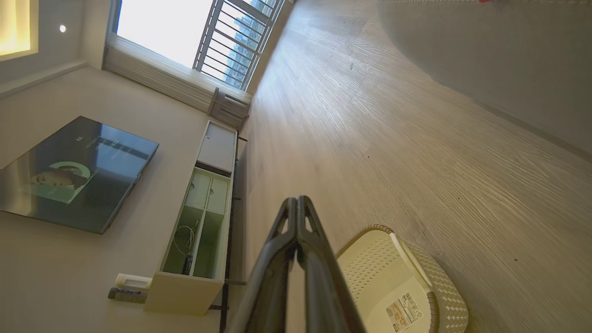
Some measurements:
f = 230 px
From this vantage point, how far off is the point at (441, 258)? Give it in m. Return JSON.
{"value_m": 0.469}

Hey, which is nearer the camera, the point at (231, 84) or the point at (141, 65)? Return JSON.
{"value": "point at (141, 65)"}

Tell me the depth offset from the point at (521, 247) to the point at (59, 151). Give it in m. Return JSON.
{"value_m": 1.414}

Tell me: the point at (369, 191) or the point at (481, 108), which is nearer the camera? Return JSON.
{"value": "point at (481, 108)"}

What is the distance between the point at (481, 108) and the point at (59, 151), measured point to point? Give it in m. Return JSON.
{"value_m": 2.649}

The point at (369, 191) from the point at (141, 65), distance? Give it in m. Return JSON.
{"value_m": 4.063}

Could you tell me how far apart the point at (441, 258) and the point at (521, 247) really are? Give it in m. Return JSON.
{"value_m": 0.139}

